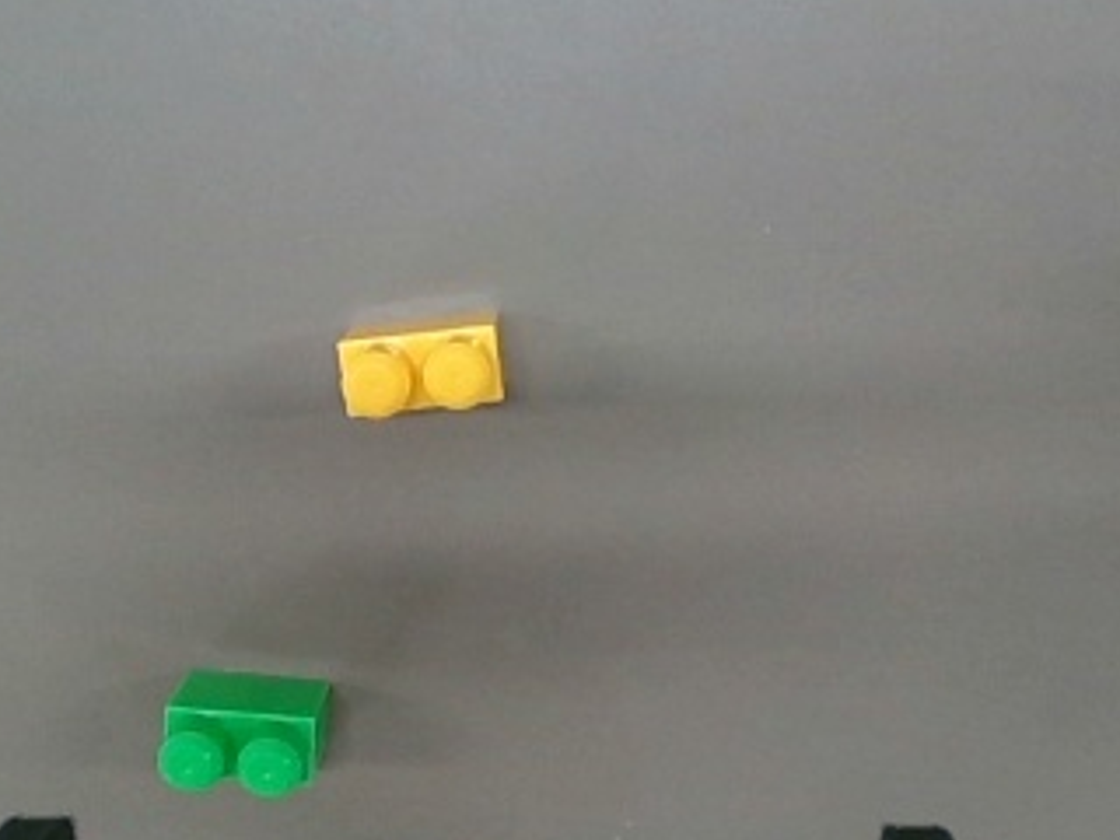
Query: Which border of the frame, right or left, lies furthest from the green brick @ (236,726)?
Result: right
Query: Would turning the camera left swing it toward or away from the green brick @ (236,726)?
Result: toward
